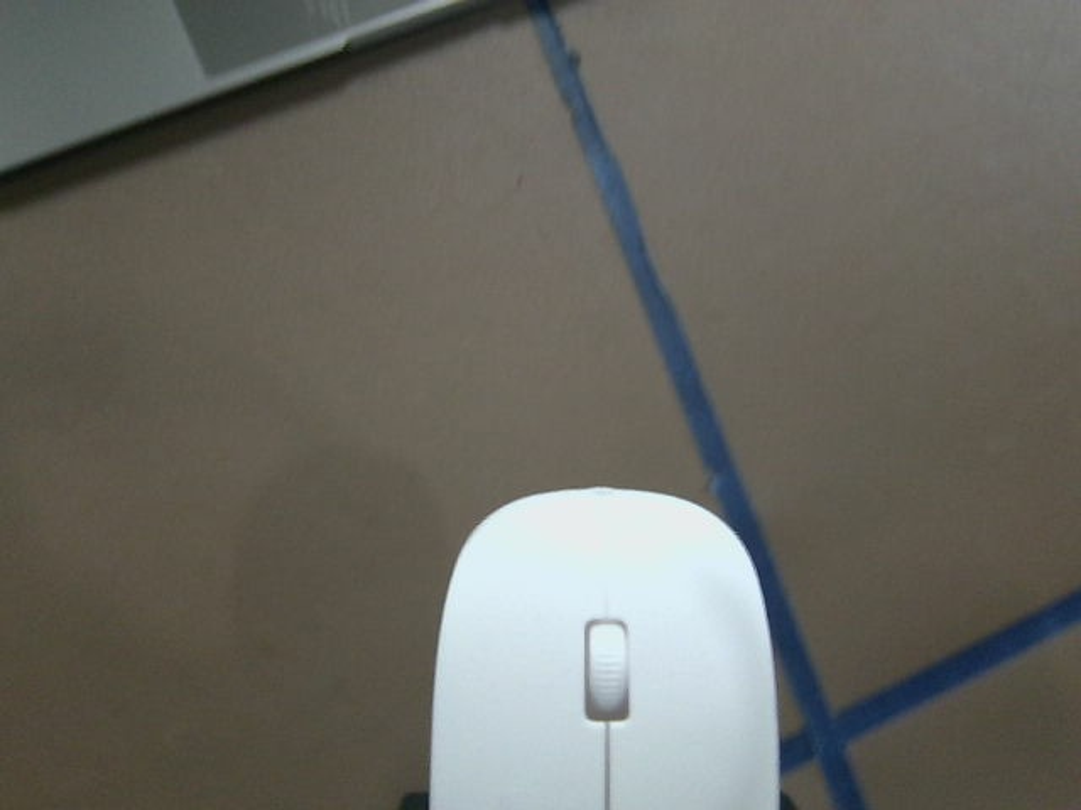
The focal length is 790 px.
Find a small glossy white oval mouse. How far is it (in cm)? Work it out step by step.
Position in the image: (605, 658)
Edge pixels: (440, 648), (769, 648)
Size in pixels = 769 - 440 = 329 px
True size ~ 5.0 cm
Depth = focal length * true size / size in pixels = 790 * 5.0 / 329 = 12.0 cm
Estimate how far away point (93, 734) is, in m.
0.218
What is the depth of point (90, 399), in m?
0.229
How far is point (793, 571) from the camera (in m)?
0.247
